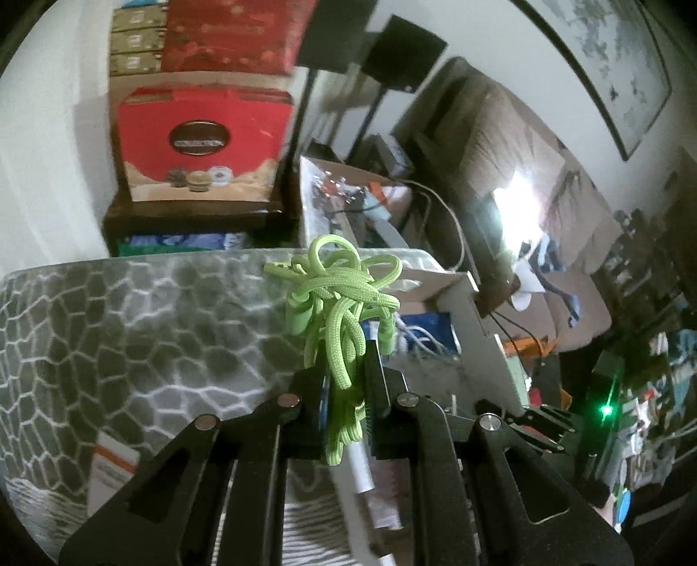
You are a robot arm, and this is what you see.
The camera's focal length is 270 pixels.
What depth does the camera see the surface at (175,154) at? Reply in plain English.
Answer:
Relative to the camera, the surface at (175,154) sits at a depth of 15.5 inches.
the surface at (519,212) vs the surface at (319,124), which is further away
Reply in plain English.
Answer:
Comparing the surface at (319,124) and the surface at (519,212), the more distant object is the surface at (319,124).
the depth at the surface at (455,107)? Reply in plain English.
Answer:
In this image, the depth of the surface at (455,107) is roughly 29.5 inches.
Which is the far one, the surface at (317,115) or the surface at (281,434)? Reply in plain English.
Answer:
Between the surface at (281,434) and the surface at (317,115), the one that lies farther from the camera is the surface at (317,115).
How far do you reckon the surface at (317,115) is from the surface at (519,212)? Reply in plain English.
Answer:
The Euclidean distance from the surface at (317,115) to the surface at (519,212) measures 30.1 inches.
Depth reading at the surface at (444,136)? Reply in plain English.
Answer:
The distance from the camera to the surface at (444,136) comes out to 31.7 inches.
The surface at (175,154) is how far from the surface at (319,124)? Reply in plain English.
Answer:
From the surface at (319,124) to the surface at (175,154) it is 25.4 inches.
